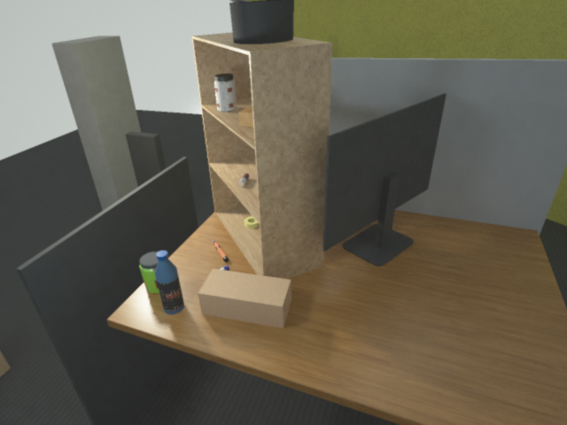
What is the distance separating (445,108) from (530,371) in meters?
0.85

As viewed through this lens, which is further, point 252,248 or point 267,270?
point 252,248

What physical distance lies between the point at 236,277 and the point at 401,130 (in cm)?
68.2

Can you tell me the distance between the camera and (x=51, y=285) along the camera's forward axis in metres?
1.21

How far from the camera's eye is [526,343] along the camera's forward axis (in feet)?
3.27

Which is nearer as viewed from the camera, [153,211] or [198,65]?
[198,65]

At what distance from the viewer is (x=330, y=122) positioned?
4.907ft

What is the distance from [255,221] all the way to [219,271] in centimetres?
38.7

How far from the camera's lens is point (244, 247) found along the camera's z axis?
136.2 centimetres

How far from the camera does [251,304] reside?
102.0cm

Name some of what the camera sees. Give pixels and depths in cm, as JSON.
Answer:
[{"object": "bottle", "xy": [168, 284], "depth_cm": 103.1}, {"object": "monitor", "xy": [375, 178], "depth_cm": 118.6}, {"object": "pot", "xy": [262, 21], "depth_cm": 93.2}, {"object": "jar", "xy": [225, 92], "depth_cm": 122.0}]

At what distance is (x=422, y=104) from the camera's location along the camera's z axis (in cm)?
121.5

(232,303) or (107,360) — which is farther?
(107,360)

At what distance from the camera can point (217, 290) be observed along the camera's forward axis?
3.457 ft

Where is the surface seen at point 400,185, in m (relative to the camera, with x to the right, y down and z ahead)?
(0.403, -0.093, 1.319)

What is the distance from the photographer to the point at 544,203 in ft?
4.54

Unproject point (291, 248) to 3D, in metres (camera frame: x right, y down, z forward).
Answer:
(0.025, 0.112, 1.168)

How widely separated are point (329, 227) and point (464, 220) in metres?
0.70
